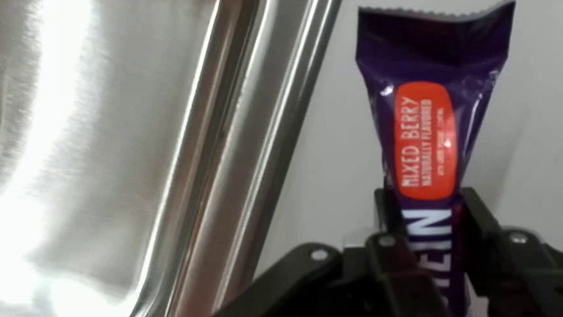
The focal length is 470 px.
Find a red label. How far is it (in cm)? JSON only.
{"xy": [423, 110], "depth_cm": 14.8}
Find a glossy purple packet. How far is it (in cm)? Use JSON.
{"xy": [432, 57], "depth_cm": 14.7}
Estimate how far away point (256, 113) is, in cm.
22.6
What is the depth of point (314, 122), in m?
0.229
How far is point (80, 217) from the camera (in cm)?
33.4
